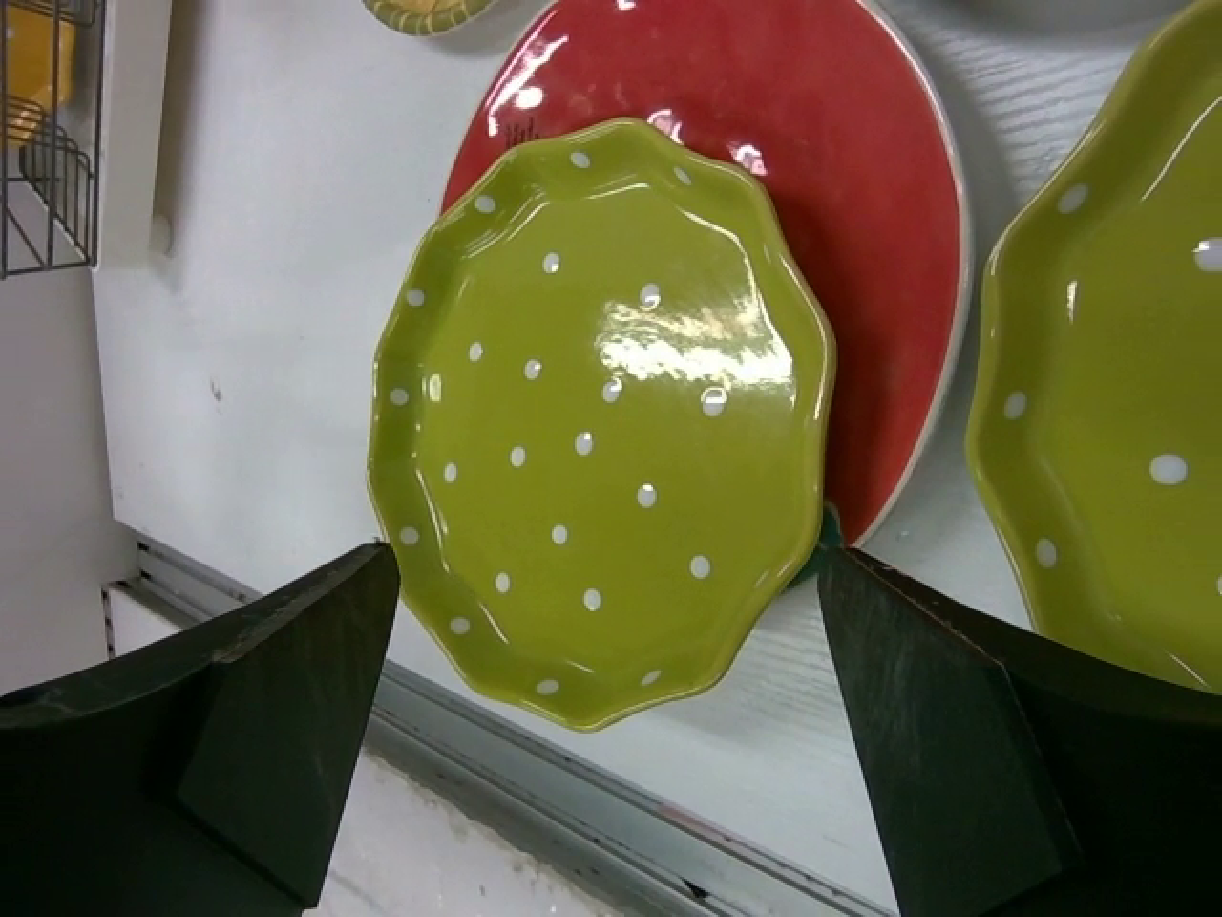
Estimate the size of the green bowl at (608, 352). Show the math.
True size ≈ 18.8 cm
Opposite edges: (571, 726), (627, 121)
Apparent size = √((627 − 571)² + (726 − 121)²) = 608 px
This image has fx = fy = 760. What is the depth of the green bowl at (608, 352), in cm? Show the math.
Distance from the camera = focal length × true size ÷ apparent size = 760 × 18.8 ÷ 608 = 23.5 cm
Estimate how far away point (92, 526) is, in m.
0.750
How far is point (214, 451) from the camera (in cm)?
55.6
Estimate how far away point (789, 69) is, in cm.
20.7
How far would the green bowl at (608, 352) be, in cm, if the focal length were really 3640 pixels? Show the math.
Distance from the camera = focal length × true size ÷ apparent size = 3640 × 18.8 ÷ 608 = 112.6 cm
